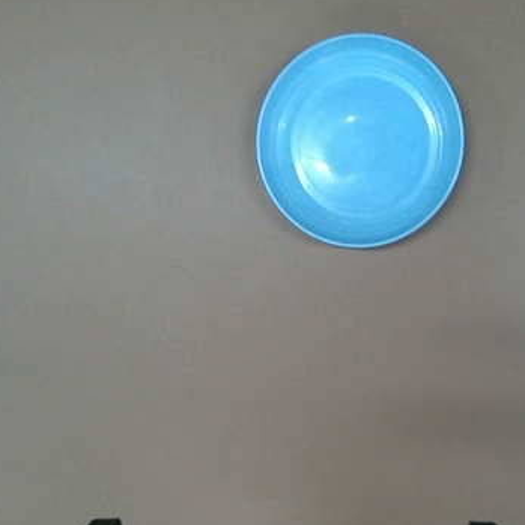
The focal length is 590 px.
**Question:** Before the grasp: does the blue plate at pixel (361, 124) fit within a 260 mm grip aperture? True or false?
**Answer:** True

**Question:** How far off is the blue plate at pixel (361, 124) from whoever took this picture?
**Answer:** Approximately 57.7 cm

